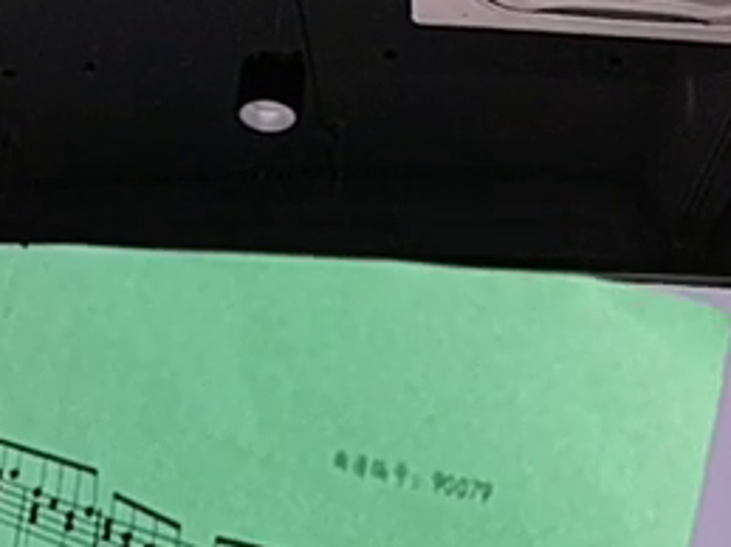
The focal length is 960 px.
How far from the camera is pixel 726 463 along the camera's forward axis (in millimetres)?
594

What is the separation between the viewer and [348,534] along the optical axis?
0.118 metres

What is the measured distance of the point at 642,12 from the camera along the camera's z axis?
81.62 inches

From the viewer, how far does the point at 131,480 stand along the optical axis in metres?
0.132

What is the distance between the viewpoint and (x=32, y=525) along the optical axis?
5.43 inches

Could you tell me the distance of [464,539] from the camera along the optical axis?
11.2cm

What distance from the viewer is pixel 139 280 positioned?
14.4 centimetres

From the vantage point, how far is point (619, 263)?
370.9 cm
